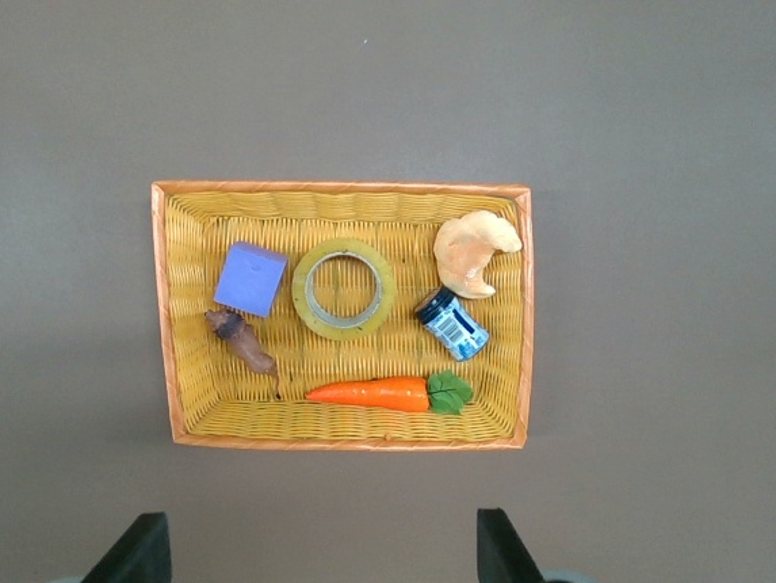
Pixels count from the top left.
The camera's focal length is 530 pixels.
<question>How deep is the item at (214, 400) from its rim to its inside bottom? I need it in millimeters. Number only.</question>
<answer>67</answer>
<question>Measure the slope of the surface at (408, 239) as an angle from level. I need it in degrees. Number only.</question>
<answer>4</answer>
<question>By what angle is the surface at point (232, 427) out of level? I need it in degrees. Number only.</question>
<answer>63</answer>
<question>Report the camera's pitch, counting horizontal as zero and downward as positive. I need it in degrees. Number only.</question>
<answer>84</answer>
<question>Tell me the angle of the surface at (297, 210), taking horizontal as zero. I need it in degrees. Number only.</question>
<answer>65</answer>
